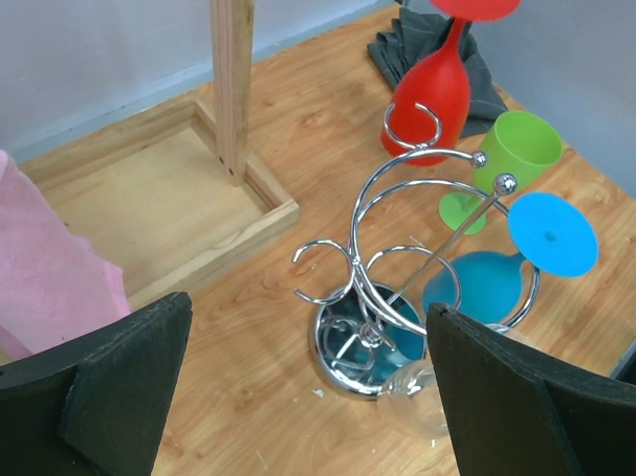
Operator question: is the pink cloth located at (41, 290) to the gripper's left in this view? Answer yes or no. Yes.
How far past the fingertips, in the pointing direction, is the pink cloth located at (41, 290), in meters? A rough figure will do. 0.03
